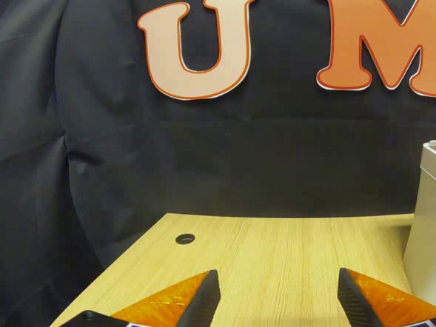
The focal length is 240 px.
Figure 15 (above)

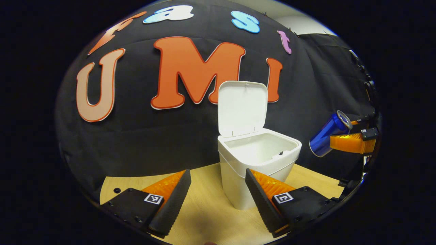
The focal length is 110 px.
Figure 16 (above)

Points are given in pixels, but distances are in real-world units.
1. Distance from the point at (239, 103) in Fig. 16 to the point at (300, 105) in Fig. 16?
Approximately 57.6 cm.
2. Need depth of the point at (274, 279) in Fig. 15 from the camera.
About 39.9 cm from the camera.
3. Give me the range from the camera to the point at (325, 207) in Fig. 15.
I'd say 51.3 cm.
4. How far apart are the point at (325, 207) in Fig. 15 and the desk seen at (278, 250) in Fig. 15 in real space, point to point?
It's about 16.5 cm.
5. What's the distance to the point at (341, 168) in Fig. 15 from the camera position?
Looks like 46.2 cm.
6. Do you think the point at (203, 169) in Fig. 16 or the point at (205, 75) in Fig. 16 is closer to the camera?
The point at (205, 75) in Fig. 16 is closer to the camera.
